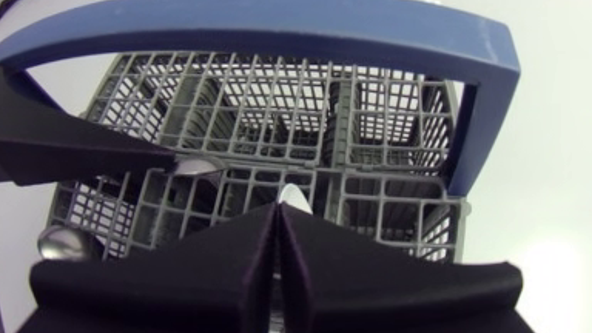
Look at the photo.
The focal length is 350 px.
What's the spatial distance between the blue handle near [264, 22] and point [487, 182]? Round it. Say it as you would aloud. Ten inches.
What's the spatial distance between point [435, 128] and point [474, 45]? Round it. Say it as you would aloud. Four inches.
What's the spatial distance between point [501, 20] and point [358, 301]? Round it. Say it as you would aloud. Sixteen inches.
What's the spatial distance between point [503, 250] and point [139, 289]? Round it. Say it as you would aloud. Eleven inches.
